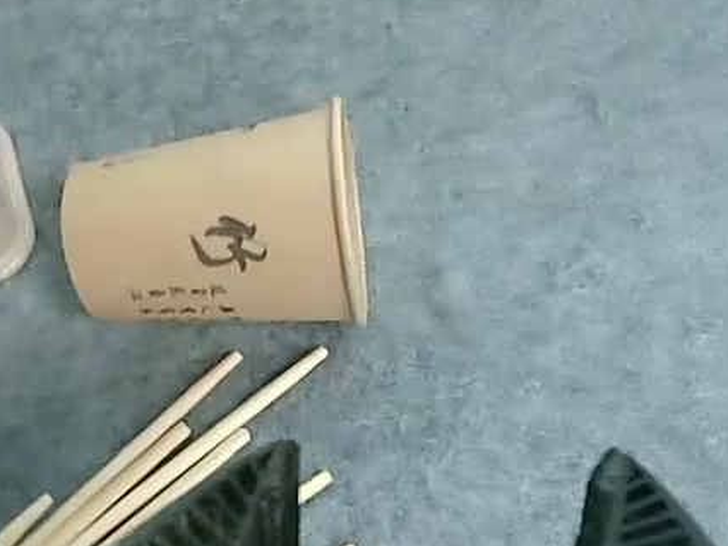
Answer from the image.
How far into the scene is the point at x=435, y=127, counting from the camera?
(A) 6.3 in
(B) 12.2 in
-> (B)
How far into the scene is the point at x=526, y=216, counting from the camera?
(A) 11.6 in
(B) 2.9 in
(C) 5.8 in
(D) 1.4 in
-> (A)
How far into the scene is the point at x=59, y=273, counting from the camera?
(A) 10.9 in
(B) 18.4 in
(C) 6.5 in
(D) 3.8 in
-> (A)
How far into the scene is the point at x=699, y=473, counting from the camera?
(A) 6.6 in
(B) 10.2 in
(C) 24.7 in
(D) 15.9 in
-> (B)
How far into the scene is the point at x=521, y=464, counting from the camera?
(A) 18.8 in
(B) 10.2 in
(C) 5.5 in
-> (B)
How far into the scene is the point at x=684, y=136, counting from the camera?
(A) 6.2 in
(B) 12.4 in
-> (B)
